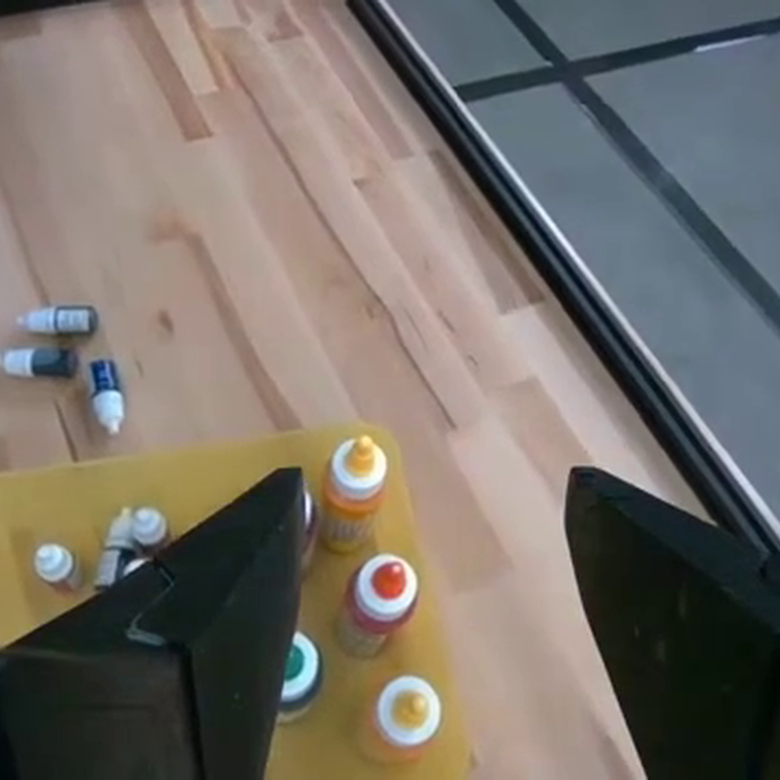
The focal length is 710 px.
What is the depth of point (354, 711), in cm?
38.1
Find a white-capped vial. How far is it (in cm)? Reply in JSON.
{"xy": [57, 321], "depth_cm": 45.9}
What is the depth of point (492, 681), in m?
0.398
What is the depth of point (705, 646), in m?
0.075
